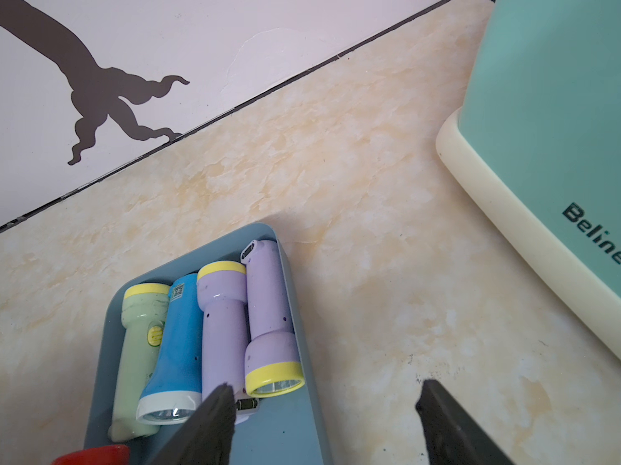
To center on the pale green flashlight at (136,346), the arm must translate left.
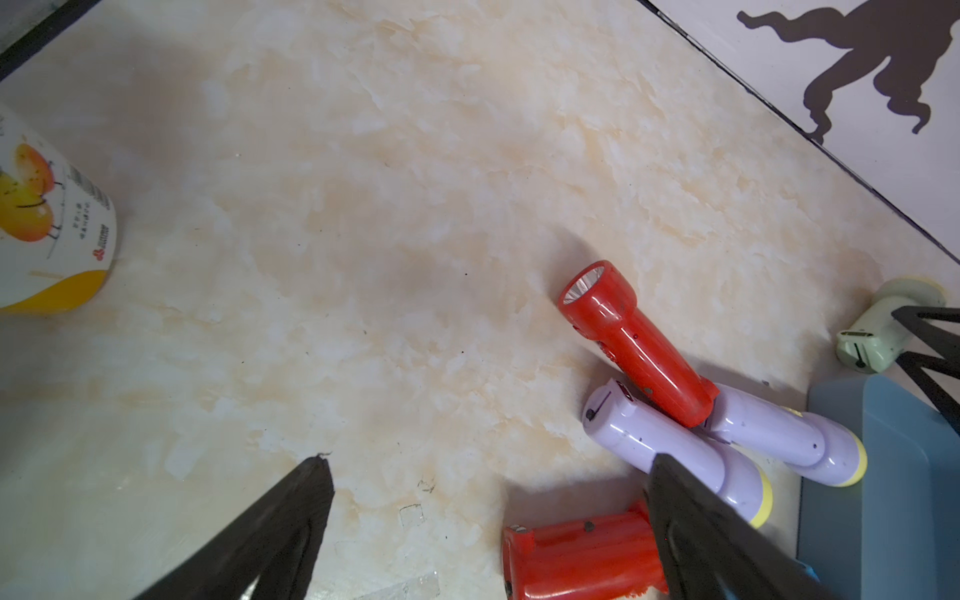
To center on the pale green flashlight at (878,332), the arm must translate right.
